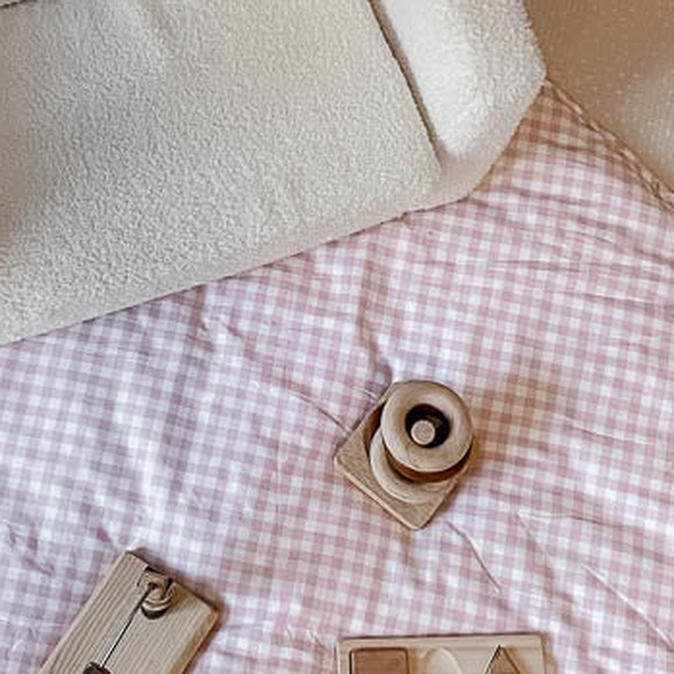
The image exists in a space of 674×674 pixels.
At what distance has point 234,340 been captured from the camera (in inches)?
57.8

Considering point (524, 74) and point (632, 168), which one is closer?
point (524, 74)

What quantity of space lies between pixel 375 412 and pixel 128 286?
0.31 m

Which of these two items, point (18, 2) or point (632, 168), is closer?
point (18, 2)

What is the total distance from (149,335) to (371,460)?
288 millimetres

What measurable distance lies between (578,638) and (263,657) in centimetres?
34

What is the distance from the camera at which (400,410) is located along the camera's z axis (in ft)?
4.45

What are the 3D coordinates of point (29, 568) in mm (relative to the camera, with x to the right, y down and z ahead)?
(-324, 245, 1373)

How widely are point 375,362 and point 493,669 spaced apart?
36 centimetres

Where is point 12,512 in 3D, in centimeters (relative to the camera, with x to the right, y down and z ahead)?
(-35, 19, 139)

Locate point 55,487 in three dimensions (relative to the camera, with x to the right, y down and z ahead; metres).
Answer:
(-0.30, 0.16, 1.40)

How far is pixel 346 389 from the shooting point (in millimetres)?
1463

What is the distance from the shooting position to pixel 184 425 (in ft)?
4.69

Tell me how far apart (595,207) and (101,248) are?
0.63 meters

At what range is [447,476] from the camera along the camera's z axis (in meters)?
1.38

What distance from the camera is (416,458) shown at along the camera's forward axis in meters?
1.33

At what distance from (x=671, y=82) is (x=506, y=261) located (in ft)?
1.28

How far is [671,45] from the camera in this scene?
5.69 feet

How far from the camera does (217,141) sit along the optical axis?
1309mm

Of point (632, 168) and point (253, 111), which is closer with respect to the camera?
point (253, 111)

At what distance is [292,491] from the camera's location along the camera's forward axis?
142 centimetres
